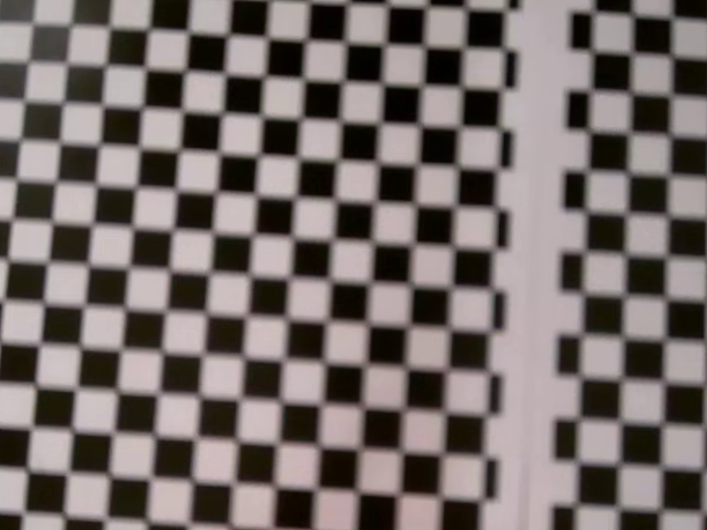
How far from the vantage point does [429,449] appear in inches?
3.46

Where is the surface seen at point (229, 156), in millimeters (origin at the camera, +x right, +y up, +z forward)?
(-20, 17, 92)

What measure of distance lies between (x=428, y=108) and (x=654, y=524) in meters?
0.075

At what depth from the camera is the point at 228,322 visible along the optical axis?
0.295 ft

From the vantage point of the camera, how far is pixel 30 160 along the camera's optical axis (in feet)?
0.303

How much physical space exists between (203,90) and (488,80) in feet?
0.152

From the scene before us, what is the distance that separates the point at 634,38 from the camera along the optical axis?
3.69 inches

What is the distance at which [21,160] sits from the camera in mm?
92

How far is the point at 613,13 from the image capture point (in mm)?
94

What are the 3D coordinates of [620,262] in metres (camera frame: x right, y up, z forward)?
(0.043, 0.000, 0.090)

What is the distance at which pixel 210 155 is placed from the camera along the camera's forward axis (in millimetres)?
92

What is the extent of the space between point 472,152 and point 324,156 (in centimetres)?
2.4

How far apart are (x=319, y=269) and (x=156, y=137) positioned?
3.4 cm

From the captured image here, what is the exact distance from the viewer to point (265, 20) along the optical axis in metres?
0.094

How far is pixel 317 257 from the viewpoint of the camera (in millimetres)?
91

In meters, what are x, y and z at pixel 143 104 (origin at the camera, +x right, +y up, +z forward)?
(-0.034, 0.026, 0.093)
